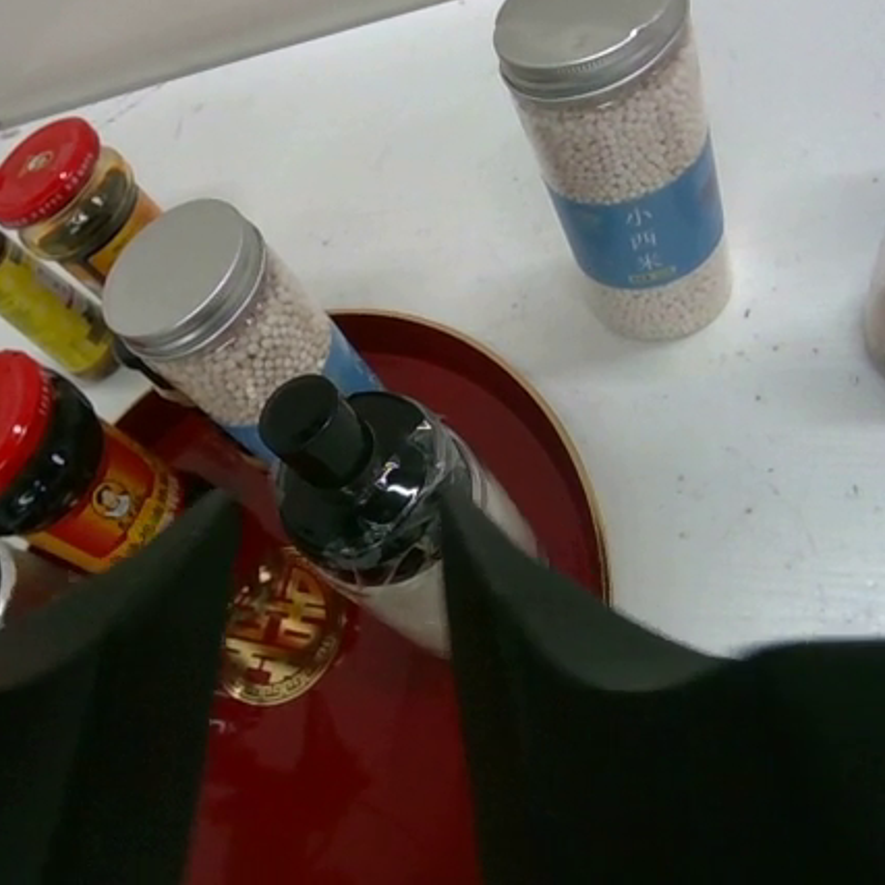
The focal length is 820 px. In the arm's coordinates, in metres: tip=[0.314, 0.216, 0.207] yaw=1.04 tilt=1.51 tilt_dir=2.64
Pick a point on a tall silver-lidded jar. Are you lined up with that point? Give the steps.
Tall silver-lidded jar: at (595, 40)
Spot straight below the gripper: (593, 730)
Gap right in the image ≈ 0.066 m
Gap up in the image ≈ 0.151 m
Image right, in the arm's axes = (cos(yaw), sin(yaw)) = (cos(1.04), sin(1.04)) = (0.506, 0.862)
Image up, in the arm's axes = (-sin(yaw), cos(yaw)) = (-0.862, 0.506)
Move = gap right × image right + gap up × image up = 0.066 × (0.506, 0.862) + 0.151 × (-0.862, 0.506) = (-0.097, 0.133) m
Goal = tip + move = (0.314, 0.216) + (-0.097, 0.133) = (0.217, 0.349) m
Distance to move = √((-0.097)² + 0.133²) = 0.165 m
Lined up (within 0.02 m)? 0.165 ≥ 0.02, so no
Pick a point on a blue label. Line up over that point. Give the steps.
Blue label: at (645, 241)
Spot straight below the gripper: (593, 730)
Gap right in the image ≈ 0.063 m
Gap up in the image ≈ 0.146 m
Image right, in the arm's axes = (cos(yaw), sin(yaw)) = (cos(1.04), sin(1.04)) = (0.506, 0.862)
Image up, in the arm's axes = (-sin(yaw), cos(yaw)) = (-0.862, 0.506)
Move = gap right × image right + gap up × image up = 0.063 × (0.506, 0.862) + 0.146 × (-0.862, 0.506) = (-0.094, 0.128) m
Goal = tip + move = (0.314, 0.216) + (-0.094, 0.128) = (0.220, 0.344) m
Distance to move = √((-0.094)² + 0.128²) = 0.159 m
Lined up already (within 0.02 m)? 0.159 ≥ 0.02, so no
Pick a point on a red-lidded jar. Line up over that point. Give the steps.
Red-lidded jar: at (15, 454)
Spot straight below the gripper: (593, 730)
Gap right in the image ≈ -0.156 m
Gap up in the image ≈ 0.081 m
Image right, in the arm's axes = (cos(yaw), sin(yaw)) = (cos(1.04), sin(1.04)) = (0.506, 0.862)
Image up, in the arm's axes = (-sin(yaw), cos(yaw)) = (-0.862, 0.506)
Move = gap right × image right + gap up × image up = -0.156 × (0.506, 0.862) + 0.081 × (-0.862, 0.506) = (-0.149, -0.093) m
Goal = tip + move = (0.314, 0.216) + (-0.149, -0.093) = (0.165, 0.123) m
Distance to move = √((-0.149)² + (-0.093)²) = 0.176 m
Lined up already (within 0.02 m)? 0.176 ≥ 0.02, so no
